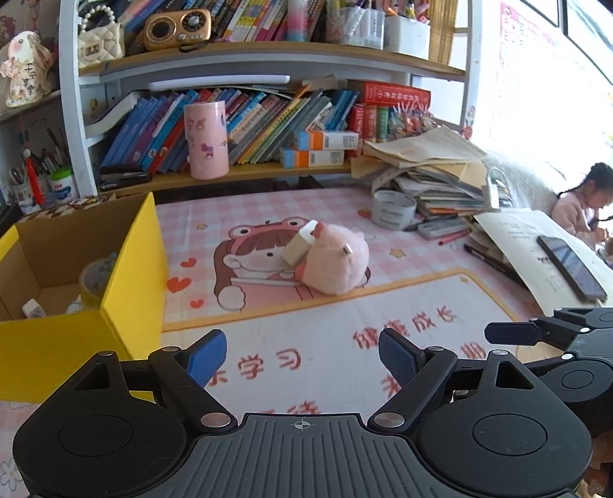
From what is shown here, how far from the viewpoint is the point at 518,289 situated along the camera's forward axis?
36.8cm

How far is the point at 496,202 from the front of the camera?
498 millimetres

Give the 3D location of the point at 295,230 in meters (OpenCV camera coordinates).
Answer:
(-0.018, -0.031, 0.487)

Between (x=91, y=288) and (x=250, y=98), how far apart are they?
1.679 feet

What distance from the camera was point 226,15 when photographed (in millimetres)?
477

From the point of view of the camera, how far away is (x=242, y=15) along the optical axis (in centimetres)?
48.5

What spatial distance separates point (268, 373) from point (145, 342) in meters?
0.116

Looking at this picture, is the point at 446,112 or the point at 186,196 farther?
the point at 446,112

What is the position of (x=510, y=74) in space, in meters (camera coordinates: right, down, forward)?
(0.871, -0.760, 0.879)

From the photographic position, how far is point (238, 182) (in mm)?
673

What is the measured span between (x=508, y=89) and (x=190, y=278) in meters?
1.375

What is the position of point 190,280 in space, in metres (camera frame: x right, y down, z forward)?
(-0.152, 0.041, 0.365)

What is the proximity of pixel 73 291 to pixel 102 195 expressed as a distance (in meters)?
0.272

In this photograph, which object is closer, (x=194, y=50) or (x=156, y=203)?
(x=194, y=50)

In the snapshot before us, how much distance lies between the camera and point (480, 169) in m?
0.533

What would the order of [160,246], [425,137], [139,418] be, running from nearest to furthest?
[139,418] → [160,246] → [425,137]

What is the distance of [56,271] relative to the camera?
0.319 meters

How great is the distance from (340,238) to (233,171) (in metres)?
0.401

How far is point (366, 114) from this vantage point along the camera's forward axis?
73.2 centimetres

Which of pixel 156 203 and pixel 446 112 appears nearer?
pixel 156 203

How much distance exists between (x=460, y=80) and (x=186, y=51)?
657 millimetres

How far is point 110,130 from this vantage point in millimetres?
543

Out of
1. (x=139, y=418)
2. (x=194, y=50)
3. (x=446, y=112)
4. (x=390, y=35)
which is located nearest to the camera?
(x=139, y=418)
